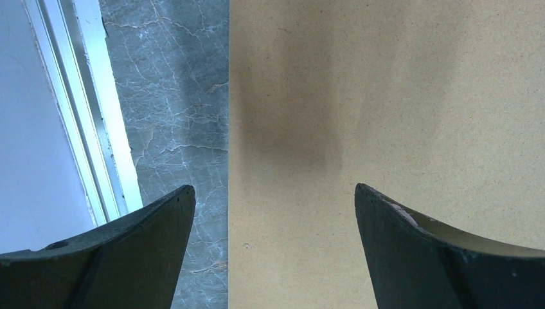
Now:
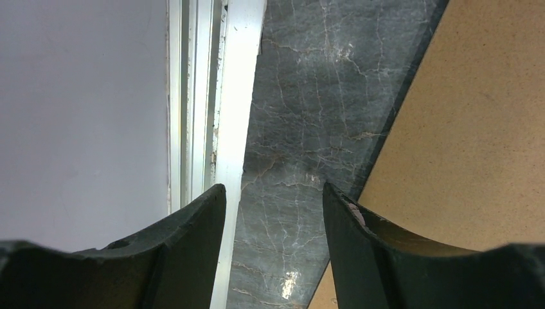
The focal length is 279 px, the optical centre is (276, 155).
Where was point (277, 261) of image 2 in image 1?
hidden
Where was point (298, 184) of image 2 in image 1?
[179, 146]
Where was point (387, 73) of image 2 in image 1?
[212, 30]
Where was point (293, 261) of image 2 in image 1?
[202, 221]
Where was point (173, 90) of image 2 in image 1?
[60, 97]
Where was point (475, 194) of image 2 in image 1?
[314, 115]
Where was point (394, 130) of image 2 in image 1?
[235, 76]
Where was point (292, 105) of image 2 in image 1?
[149, 76]
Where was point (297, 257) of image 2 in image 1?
[204, 216]
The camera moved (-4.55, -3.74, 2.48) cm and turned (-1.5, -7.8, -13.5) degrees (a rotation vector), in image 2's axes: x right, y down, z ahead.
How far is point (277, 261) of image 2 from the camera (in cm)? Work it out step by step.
Match in image 1: hidden, so can't triangulate
Depth ≈ 18.3 cm
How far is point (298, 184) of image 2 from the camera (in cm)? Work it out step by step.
Match in image 1: (179, 146)
Lens distortion: small
With the camera's turn undone = (179, 146) rotated by (1.5, 7.8, 13.5) degrees = (225, 122)
Shift in x = 225 − 298 = -73 px
Pixels from centre = 225 − 276 = -51 px
Depth = (focal length × move right − pixels from centre × move ahead) / shift = (279 × (-4.55) − (-51) × 2.48) / (-73) = (-1269.45 − (-126.48)) / (-73) = -1142.97 / (-73) = 15.7 cm
